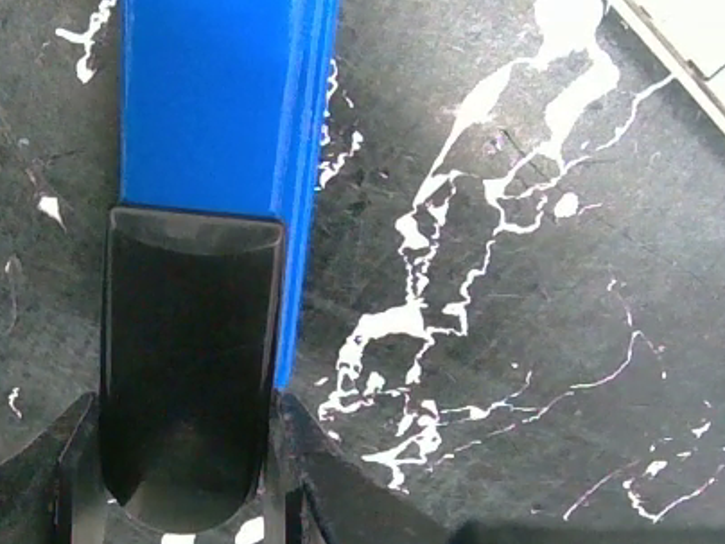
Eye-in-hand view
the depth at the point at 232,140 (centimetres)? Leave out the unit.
10.0
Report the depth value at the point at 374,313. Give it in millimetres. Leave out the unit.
164
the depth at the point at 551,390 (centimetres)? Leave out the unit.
17.6
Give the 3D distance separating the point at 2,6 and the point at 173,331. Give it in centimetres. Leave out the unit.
6.6
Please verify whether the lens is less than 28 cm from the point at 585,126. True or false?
True.
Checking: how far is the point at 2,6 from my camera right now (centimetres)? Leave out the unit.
12.7
